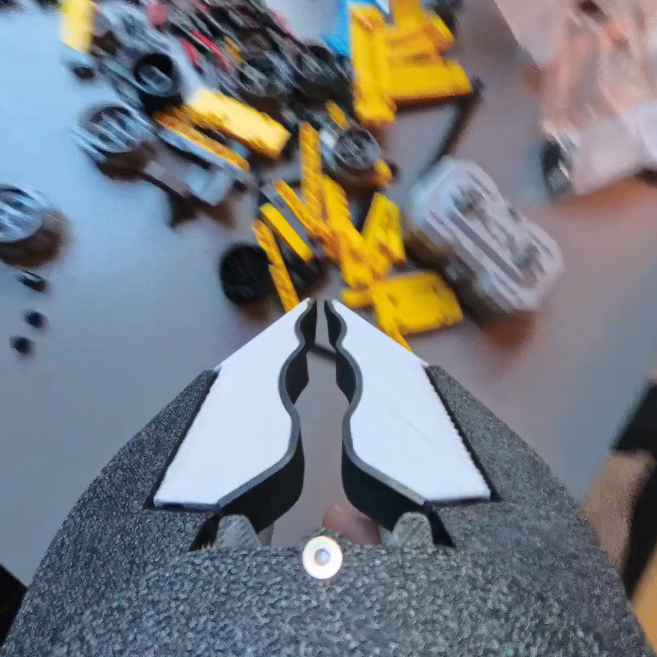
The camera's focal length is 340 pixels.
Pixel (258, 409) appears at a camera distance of 8 centimeters.
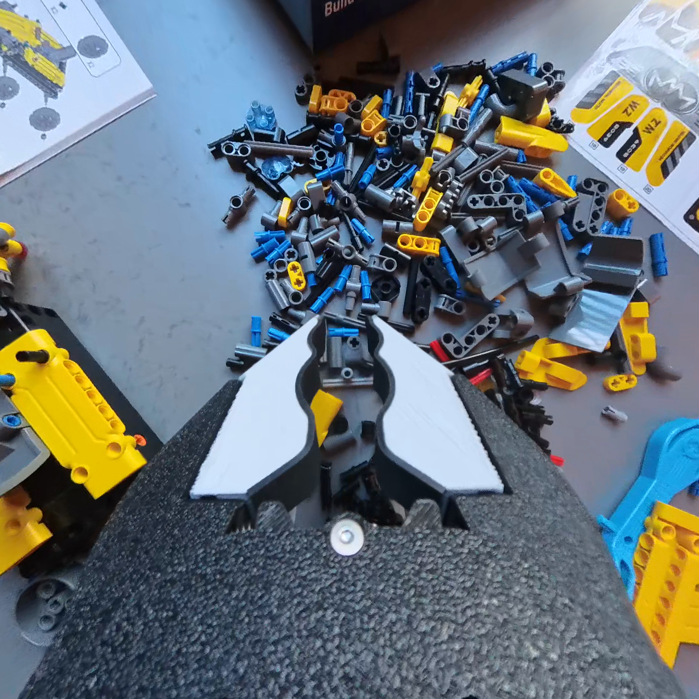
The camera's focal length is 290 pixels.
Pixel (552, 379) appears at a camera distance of 16 centimeters.
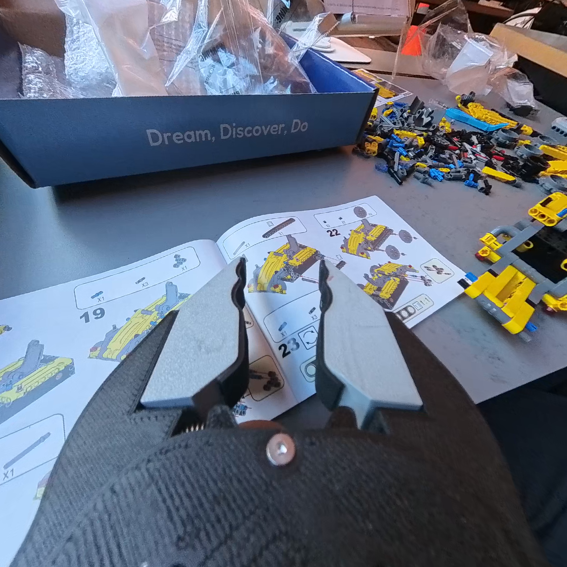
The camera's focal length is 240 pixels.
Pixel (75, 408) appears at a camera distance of 11 centimeters.
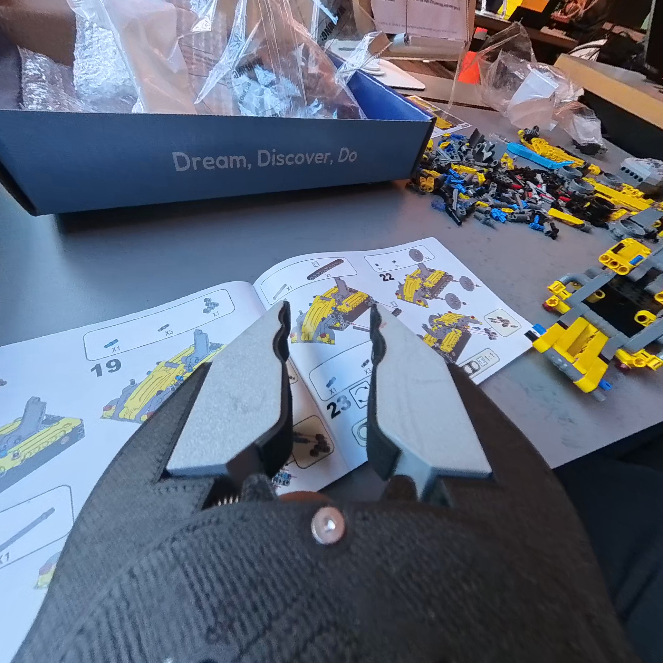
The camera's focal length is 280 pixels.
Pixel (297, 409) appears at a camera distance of 14 centimeters.
